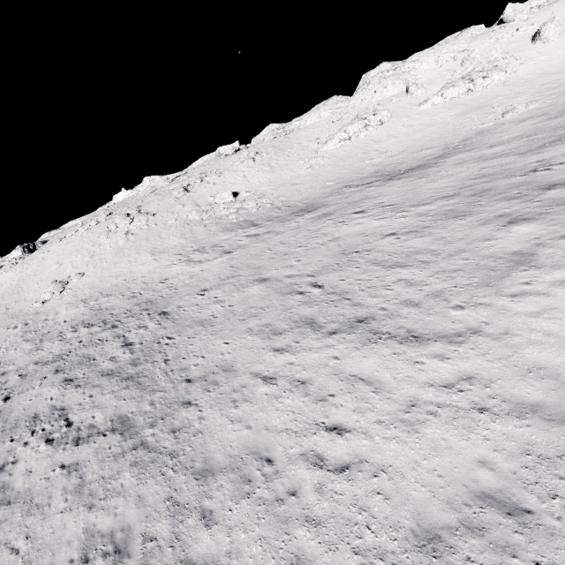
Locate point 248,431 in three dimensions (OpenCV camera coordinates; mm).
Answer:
(-1097, 4801, 9117)

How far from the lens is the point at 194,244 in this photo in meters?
29.8

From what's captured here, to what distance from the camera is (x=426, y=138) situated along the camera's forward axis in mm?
36344

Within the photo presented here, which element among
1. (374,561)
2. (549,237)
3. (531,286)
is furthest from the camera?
(549,237)

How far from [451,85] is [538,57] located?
10.9 meters

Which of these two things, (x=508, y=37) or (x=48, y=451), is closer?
(x=48, y=451)

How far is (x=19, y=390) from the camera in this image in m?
15.2

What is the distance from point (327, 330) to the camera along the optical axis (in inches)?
475

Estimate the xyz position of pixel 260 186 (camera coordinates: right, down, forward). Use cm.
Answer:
(-299, -1323, 3903)

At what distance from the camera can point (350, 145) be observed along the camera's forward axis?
42.6 m

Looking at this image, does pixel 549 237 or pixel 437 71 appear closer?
pixel 549 237

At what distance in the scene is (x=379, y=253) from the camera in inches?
627

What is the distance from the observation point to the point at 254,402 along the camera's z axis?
32.9 feet

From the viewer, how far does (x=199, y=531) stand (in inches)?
279

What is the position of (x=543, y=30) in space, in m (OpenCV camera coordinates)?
(37.14, -35.88, 40.22)

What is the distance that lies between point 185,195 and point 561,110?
144 ft

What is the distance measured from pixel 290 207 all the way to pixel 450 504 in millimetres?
28286

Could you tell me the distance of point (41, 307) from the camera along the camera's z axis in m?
27.9

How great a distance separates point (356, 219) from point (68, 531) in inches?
831

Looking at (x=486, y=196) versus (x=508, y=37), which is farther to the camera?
(x=508, y=37)

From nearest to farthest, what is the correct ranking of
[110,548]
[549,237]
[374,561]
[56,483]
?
[374,561]
[110,548]
[56,483]
[549,237]

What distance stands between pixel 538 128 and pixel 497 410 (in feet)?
101

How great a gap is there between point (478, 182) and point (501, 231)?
7445 millimetres
